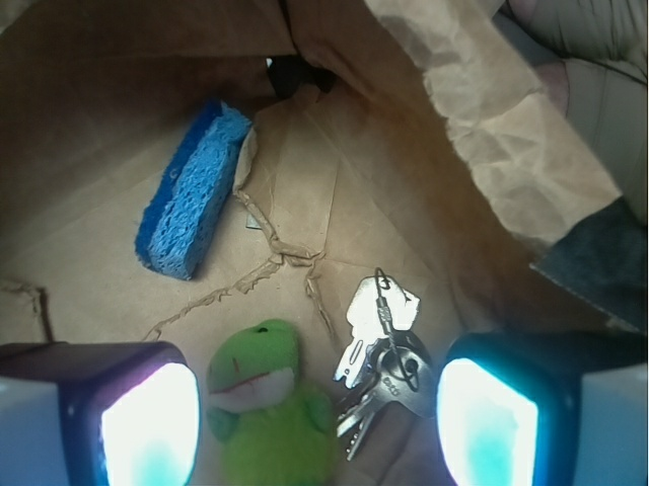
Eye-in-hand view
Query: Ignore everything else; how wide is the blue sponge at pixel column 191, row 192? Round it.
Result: 3 centimetres
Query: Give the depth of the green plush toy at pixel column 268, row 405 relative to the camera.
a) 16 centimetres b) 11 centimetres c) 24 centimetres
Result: b)
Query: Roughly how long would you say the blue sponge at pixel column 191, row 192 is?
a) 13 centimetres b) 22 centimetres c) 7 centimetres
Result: c)
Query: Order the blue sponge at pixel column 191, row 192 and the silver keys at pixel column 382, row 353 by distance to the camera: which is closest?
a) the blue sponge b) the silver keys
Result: a)
